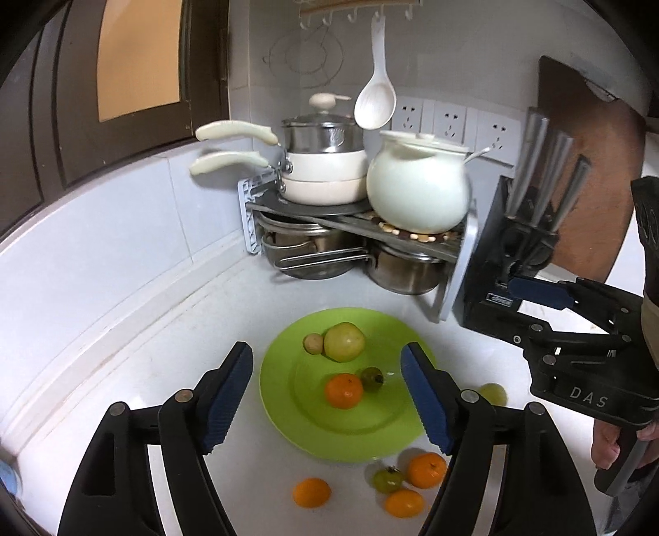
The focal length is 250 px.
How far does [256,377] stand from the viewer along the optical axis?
0.296 metres

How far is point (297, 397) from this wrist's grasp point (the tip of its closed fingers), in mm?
172

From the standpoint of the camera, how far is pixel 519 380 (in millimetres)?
268

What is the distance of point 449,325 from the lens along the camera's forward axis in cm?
36.4

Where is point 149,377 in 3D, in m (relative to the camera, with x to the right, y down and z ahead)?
(-0.250, 0.138, 0.274)

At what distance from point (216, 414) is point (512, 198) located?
1.047ft

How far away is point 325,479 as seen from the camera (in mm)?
195

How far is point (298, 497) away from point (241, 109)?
0.604 metres

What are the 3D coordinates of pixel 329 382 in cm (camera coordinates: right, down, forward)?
(0.3, 11.0, 25.5)

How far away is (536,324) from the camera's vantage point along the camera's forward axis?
0.323 feet

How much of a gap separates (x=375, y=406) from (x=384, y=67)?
18.82 inches

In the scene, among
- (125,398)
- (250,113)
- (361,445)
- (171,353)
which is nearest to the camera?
(361,445)

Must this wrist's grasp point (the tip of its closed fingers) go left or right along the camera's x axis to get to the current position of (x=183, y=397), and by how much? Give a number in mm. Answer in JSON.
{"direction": "left", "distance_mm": 49}

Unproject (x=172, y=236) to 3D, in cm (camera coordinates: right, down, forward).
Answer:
(-25.9, -7.3, 36.5)

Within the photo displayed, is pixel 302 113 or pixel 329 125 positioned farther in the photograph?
pixel 302 113

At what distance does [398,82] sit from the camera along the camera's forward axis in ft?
1.189

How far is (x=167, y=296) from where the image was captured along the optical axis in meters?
0.372

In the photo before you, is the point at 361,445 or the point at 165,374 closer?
the point at 361,445

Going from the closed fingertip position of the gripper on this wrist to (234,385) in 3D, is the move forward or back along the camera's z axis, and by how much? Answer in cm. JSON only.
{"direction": "back", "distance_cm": 4.0}

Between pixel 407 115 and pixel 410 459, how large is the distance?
0.540 metres

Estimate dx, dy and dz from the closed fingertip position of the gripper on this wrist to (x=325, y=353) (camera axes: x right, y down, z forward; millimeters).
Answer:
(-2, 61, 190)

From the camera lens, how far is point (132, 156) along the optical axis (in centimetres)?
28.9

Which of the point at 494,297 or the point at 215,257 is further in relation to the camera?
the point at 215,257

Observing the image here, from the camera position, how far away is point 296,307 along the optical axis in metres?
0.400

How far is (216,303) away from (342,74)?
1.550 feet

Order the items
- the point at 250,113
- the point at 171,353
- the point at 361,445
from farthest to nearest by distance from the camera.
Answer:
the point at 250,113
the point at 171,353
the point at 361,445

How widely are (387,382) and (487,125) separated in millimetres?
454
